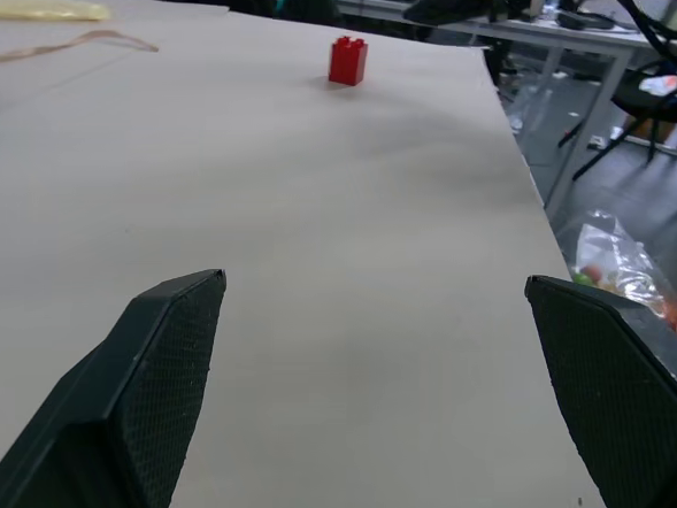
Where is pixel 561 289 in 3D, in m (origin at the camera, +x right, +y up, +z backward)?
(0.044, -0.007, -0.088)

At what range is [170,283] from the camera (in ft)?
0.283

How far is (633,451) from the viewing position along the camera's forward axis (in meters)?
0.065

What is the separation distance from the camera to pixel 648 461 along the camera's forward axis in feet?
0.204

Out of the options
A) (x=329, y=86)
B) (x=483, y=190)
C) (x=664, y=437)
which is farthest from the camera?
(x=329, y=86)

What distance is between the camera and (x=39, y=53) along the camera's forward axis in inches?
17.91

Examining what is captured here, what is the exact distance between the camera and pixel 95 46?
1.611 feet

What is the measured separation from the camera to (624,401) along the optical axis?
6.8 cm

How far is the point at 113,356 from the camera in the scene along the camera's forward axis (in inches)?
2.54

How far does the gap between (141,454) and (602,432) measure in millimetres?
71

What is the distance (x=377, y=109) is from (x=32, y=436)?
389 mm

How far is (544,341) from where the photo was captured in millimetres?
94

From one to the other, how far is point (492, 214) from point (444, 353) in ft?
0.425

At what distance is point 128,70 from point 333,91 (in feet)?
0.646

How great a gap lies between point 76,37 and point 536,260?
0.546 meters

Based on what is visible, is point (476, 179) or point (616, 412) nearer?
point (616, 412)

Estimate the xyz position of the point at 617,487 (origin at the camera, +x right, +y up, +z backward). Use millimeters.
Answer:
(43, -36, -68)

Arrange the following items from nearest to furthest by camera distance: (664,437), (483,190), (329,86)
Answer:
(664,437), (483,190), (329,86)

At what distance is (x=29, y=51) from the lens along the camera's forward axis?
1.494ft

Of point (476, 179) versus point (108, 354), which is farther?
point (476, 179)

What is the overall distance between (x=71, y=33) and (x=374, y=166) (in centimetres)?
44.0

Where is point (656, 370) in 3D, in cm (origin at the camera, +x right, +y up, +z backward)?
(4.5, -1.7, -6.3)
